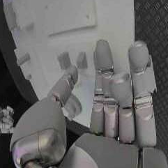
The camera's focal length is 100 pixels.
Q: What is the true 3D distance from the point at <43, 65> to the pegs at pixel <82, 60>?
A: 148 mm.
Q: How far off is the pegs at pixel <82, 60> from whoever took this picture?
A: 135 mm.
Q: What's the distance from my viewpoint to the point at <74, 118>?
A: 293 mm.
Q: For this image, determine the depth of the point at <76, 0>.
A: 108 mm.
